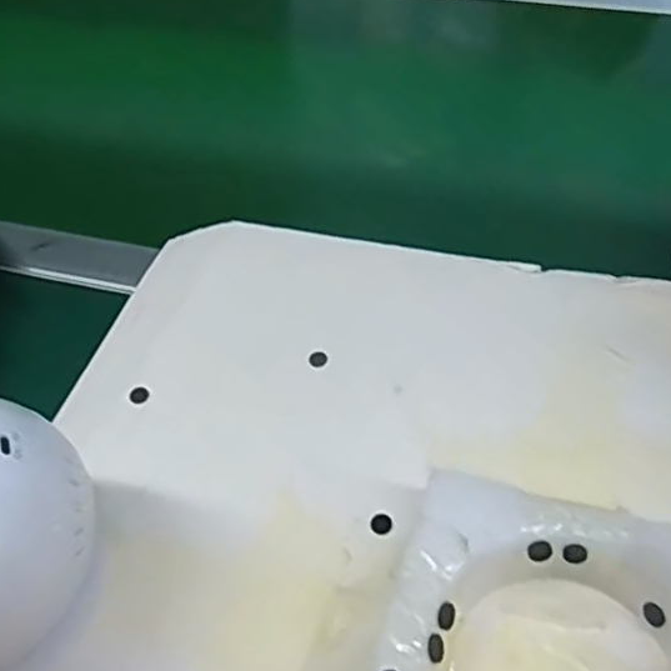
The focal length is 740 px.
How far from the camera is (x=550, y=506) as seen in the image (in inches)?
12.70

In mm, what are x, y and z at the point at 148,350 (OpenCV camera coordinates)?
(-111, 8, 454)

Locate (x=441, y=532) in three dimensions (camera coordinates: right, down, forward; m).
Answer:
(0.046, 0.083, 0.320)

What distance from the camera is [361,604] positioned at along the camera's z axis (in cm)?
34.1

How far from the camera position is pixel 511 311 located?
0.433 m

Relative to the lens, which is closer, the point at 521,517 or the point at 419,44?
the point at 521,517

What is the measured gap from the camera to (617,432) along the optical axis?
1.240 ft

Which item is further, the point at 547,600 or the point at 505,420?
the point at 505,420

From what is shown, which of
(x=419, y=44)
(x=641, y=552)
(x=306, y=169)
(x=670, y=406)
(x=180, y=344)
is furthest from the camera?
(x=306, y=169)

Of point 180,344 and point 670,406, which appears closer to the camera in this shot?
point 670,406

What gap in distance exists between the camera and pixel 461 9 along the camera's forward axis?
1231mm

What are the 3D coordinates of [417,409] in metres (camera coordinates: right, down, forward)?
(0.045, 0.039, 0.403)

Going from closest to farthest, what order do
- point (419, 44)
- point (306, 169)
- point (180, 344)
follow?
1. point (180, 344)
2. point (419, 44)
3. point (306, 169)

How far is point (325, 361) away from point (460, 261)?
11.0cm

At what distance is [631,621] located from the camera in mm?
324

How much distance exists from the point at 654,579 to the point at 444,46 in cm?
114.2

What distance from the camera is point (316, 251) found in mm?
485

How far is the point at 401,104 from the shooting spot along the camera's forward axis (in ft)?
4.443

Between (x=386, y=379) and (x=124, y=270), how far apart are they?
0.199 meters

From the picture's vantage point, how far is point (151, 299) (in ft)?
1.571

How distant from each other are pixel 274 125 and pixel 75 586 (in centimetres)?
120.6

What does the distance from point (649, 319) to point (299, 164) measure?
1.106 metres

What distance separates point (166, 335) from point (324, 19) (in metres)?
0.974
